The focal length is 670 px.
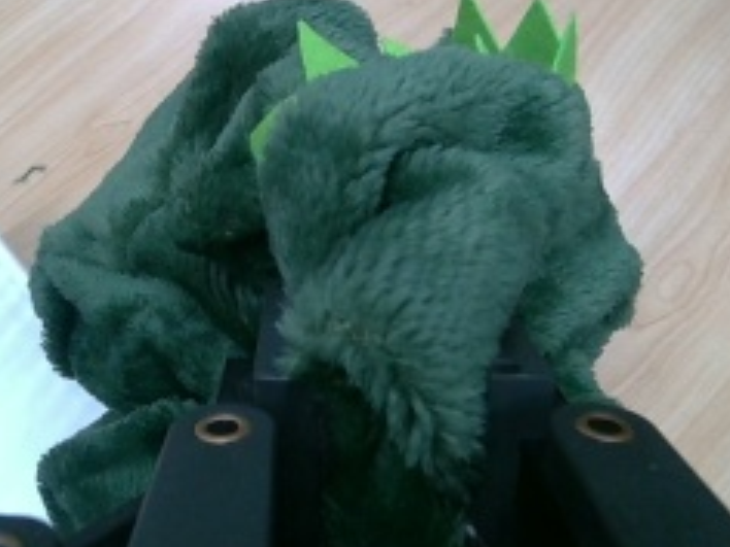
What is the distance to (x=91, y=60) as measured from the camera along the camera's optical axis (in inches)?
15.53

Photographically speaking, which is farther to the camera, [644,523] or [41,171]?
[41,171]

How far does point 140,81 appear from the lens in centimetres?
38.7

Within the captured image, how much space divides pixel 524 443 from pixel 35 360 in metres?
0.306

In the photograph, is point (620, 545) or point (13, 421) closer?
point (620, 545)

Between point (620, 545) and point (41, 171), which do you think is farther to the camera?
point (41, 171)

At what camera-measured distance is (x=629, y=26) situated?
39.5 centimetres

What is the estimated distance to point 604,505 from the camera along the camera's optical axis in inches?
2.31

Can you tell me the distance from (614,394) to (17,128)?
0.351 metres

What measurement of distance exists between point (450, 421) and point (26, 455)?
11.61 inches

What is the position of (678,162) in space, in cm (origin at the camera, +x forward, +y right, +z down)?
(35.9, 15.9, -5.7)

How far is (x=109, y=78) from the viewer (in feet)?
1.275

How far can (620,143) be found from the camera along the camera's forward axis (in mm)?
364

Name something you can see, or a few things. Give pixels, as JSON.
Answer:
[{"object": "plush toy", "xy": [394, 239]}]

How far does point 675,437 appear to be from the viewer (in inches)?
11.94

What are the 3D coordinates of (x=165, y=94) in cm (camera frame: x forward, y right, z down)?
(38.3, -11.7, -10.5)

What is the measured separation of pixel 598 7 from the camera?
40.1cm

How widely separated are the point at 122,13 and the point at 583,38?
277 mm
